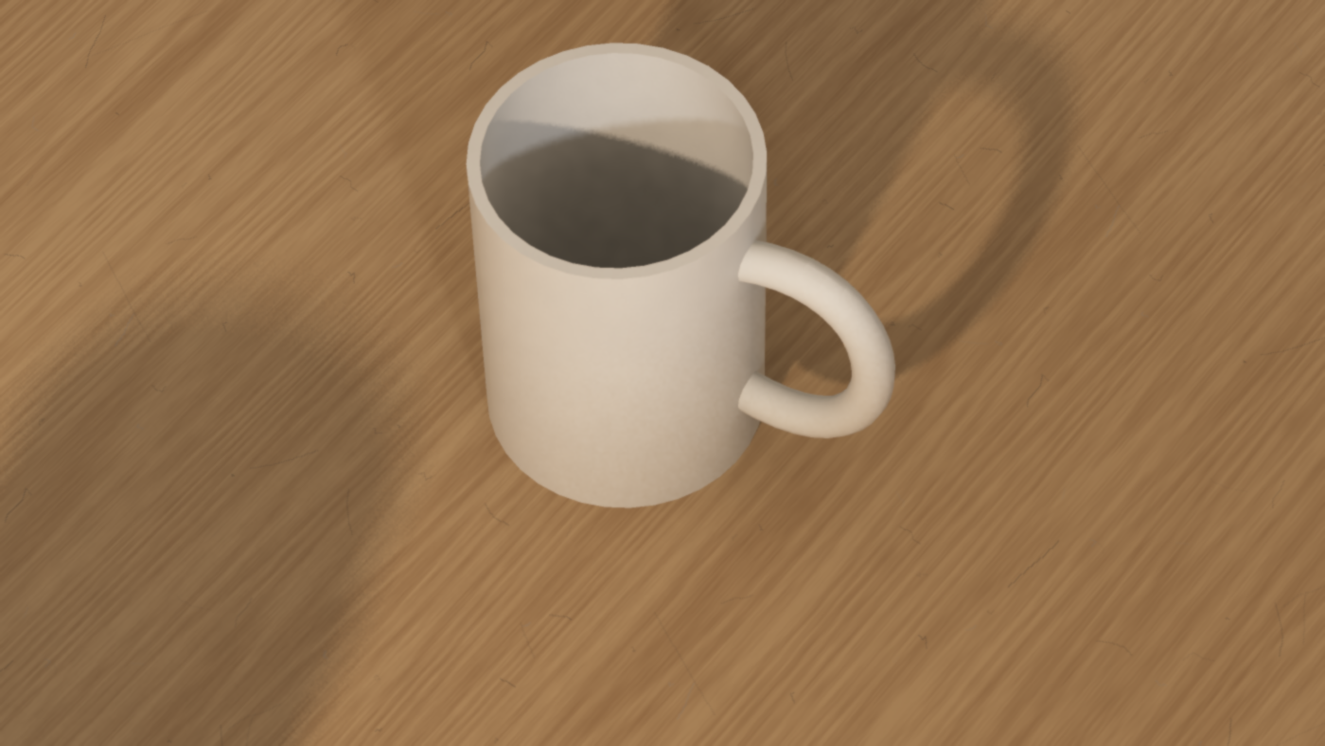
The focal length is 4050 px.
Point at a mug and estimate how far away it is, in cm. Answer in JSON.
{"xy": [654, 336], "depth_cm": 90.6}
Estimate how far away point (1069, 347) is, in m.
0.986
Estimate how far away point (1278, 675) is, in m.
0.932
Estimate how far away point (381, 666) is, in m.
0.937
